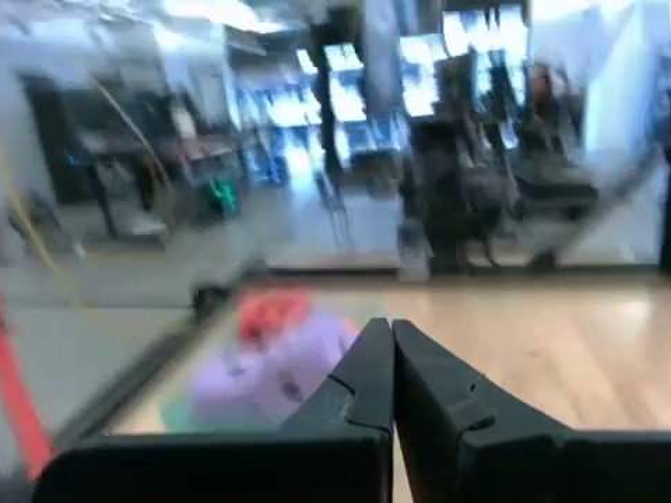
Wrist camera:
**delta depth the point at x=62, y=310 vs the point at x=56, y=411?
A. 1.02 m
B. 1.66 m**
A.

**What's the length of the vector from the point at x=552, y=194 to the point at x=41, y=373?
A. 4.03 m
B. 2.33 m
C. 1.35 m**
B.

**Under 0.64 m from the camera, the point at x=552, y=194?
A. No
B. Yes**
A.

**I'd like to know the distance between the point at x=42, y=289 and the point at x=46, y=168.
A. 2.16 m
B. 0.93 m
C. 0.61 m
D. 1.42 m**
D.

